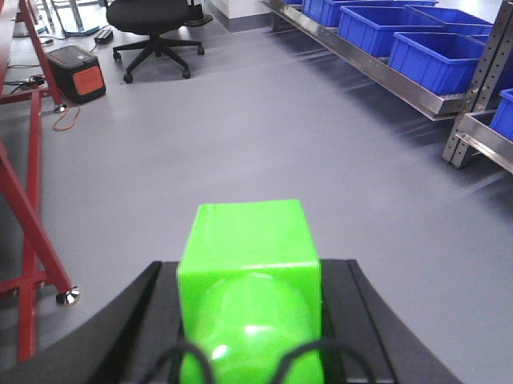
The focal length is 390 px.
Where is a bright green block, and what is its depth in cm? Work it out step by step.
Pixel: (250, 267)
Edges: (180, 297), (320, 289)
Apparent size = √((320 − 180)² + (297 − 289)²) = 140 px
Physical size ≈ 3.3 cm
Distance from the camera = focal length × physical size / apparent size = 390 × 3.3 / 140 = 9.2 cm
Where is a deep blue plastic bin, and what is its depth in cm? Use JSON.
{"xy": [469, 26], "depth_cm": 200.7}
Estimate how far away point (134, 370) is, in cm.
8.1
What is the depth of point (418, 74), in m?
1.702
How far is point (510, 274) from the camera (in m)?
1.430
